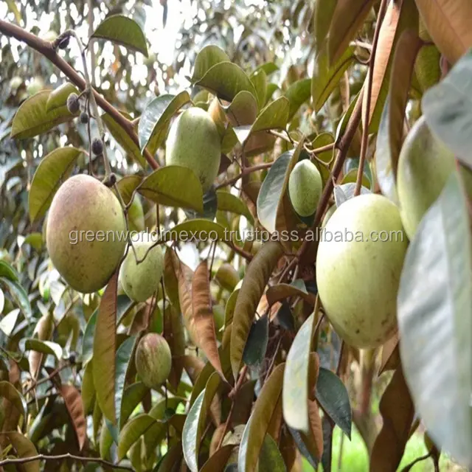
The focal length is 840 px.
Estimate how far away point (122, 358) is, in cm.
77.7
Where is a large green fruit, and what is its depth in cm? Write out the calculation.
Location: (362, 269)
Edges: (359, 346), (365, 195)
Size in the image = sqrt((365 - 359)^2 + (346 - 195)^2) = 151 px
True size: about 8.7 cm
Distance = focal length * true size / size in the image = 840 * 8.7 / 151 = 48.4 cm
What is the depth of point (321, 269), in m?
0.501
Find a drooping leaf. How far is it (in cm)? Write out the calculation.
Location: (394, 113)
Edges: (383, 193), (408, 29)
Size in the image = sqrt((408 - 383)^2 + (193 - 29)^2) = 166 px
True size: about 9.0 cm
Distance = focal length * true size / size in the image = 840 * 9.0 / 166 = 45.5 cm
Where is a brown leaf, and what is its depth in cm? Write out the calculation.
Location: (105, 349)
Edges: (105, 416), (117, 268)
Size in the image = sqrt((117 - 105)^2 + (416 - 268)^2) = 148 px
True size: about 11.9 cm
Distance = focal length * true size / size in the image = 840 * 11.9 / 148 = 67.5 cm
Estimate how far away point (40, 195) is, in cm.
77.6
